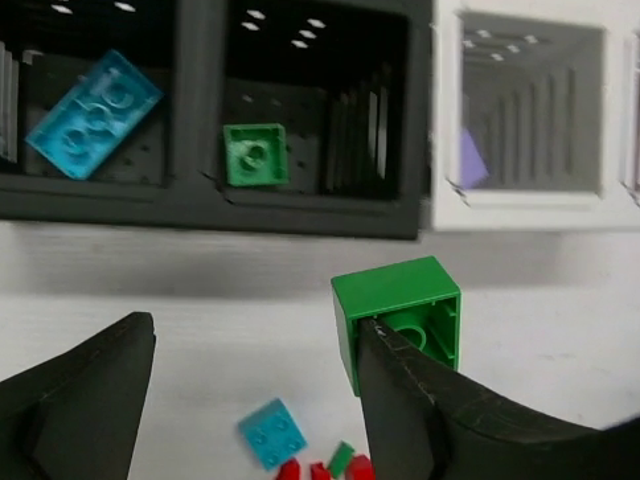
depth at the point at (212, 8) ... 19.1 cm
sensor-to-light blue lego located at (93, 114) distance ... 25.9 cm
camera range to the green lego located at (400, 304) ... 14.1 cm
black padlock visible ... no
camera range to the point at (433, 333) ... 15.4 cm
